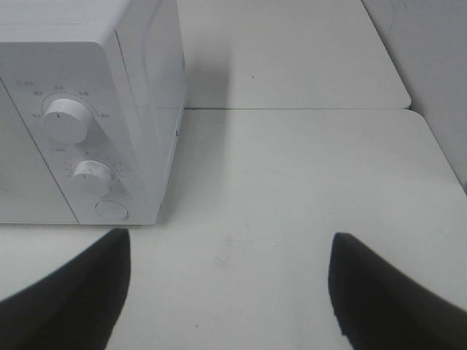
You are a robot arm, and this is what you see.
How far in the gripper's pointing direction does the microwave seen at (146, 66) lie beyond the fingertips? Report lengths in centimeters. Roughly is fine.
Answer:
30 centimeters more.
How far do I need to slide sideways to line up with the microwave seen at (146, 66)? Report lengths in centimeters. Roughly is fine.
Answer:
Best guess: 9 centimeters to the left.
